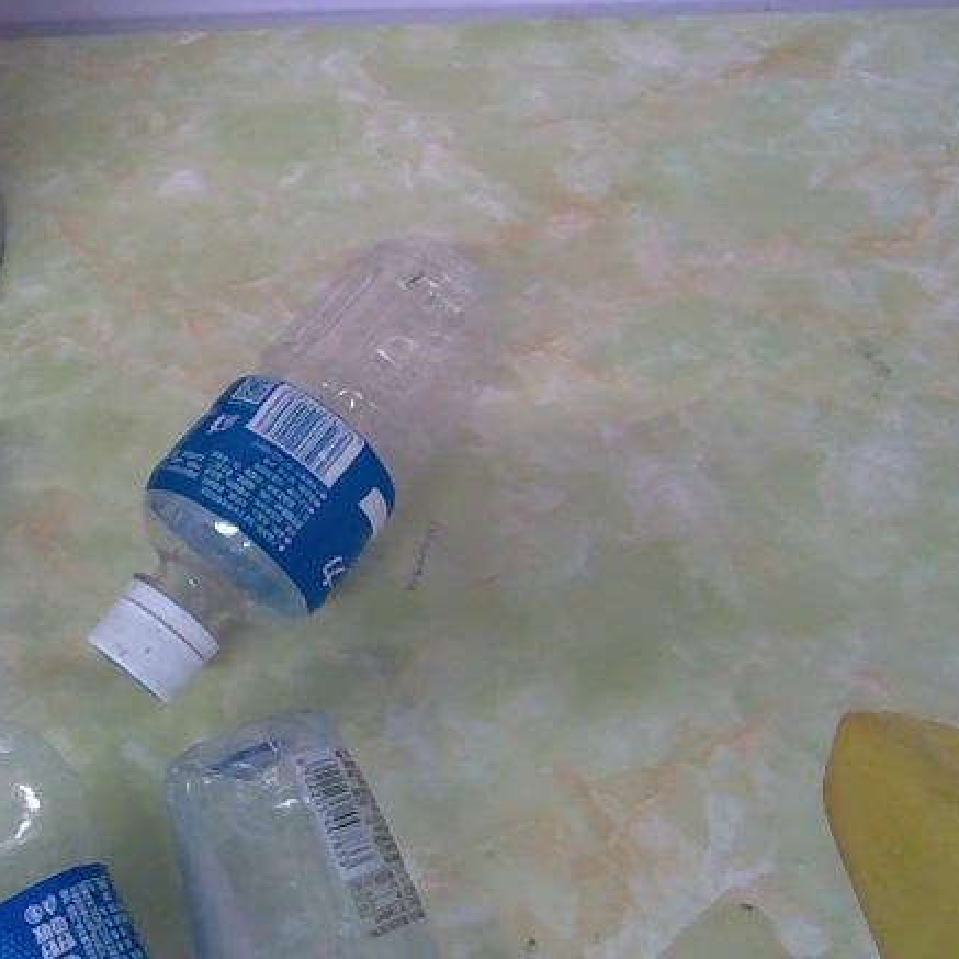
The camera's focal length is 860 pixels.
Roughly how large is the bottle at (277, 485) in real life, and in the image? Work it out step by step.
Physical size ~ 16.1 cm
Edges: (131, 674), (457, 254)
Size in pixels = sqrt((457 - 131)**2 + (674 - 254)**2) = 532 px
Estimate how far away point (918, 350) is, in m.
0.327
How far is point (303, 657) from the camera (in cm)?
26.9
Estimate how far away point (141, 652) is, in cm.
22.5
